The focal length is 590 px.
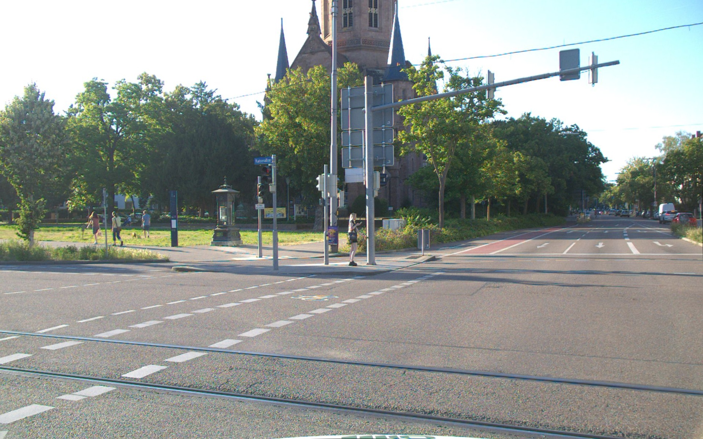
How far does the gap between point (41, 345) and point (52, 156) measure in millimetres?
21430

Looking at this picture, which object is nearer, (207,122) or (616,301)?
(616,301)

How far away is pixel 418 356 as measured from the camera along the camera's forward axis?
671 centimetres

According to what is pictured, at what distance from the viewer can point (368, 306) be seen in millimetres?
10571

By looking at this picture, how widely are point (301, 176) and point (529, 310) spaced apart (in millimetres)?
47174

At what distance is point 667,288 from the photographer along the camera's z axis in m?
12.8

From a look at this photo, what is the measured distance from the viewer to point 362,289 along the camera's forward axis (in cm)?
1319

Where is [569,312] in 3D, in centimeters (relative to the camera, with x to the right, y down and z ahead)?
(347, 150, 965)

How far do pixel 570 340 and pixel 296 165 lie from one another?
50.2m

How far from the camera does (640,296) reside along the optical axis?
11574 millimetres

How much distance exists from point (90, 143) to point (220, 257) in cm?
4790

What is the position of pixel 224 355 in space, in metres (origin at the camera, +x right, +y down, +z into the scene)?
(-1.55, 1.56, 6.91)

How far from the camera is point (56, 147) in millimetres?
26261

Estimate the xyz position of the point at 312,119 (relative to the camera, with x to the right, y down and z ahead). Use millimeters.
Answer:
(-3967, -8219, 52750)

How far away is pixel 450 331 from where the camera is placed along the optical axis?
8108 mm

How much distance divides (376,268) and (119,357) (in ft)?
43.0

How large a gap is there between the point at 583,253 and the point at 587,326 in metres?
17.9

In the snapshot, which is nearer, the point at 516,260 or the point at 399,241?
the point at 516,260

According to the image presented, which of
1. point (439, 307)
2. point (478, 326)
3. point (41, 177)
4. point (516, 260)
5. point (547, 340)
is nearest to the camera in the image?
point (547, 340)

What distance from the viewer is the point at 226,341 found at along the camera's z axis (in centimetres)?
752

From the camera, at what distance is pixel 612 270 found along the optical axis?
17193 mm

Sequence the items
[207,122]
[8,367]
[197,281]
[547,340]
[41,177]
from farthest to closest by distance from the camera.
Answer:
[207,122] > [41,177] > [197,281] > [547,340] > [8,367]

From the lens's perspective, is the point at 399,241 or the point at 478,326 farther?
the point at 399,241
